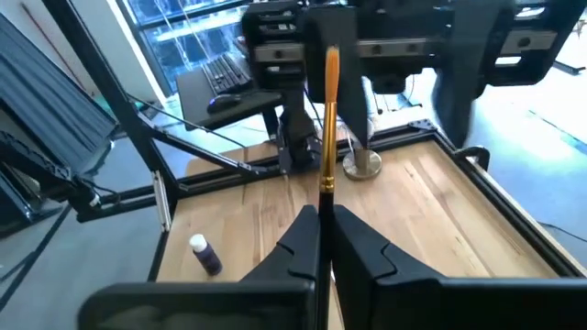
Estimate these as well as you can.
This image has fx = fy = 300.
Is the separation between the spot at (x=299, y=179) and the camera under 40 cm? no
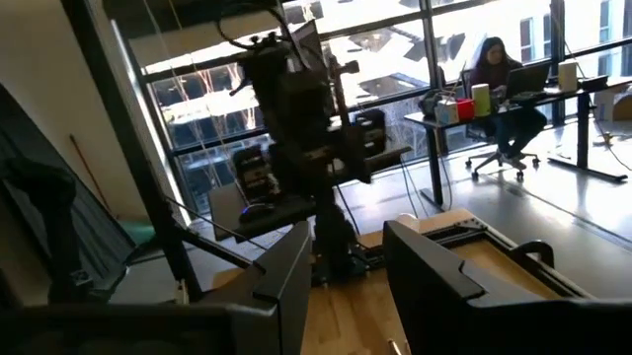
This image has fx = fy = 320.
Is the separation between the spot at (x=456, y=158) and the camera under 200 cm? no
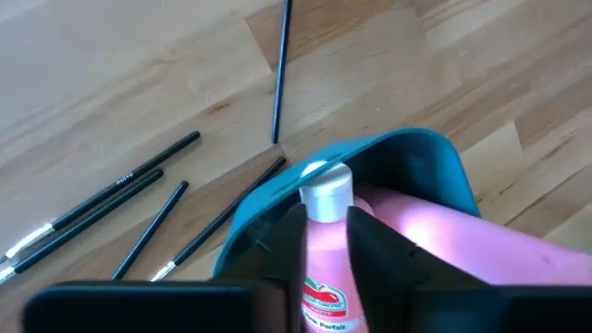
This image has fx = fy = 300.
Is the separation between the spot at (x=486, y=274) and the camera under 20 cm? yes
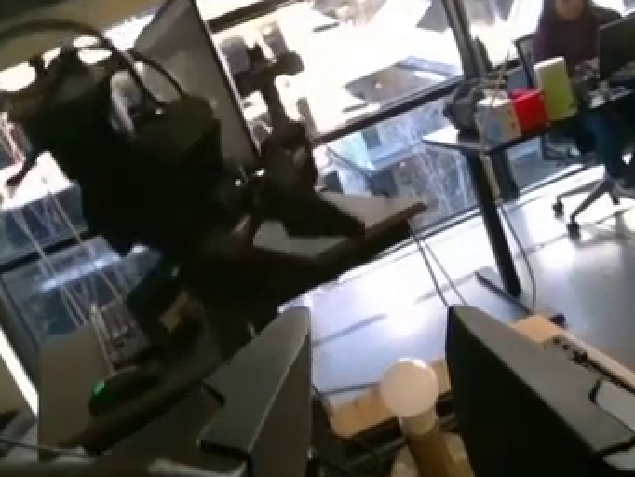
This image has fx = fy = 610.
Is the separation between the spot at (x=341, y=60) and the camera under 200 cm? no
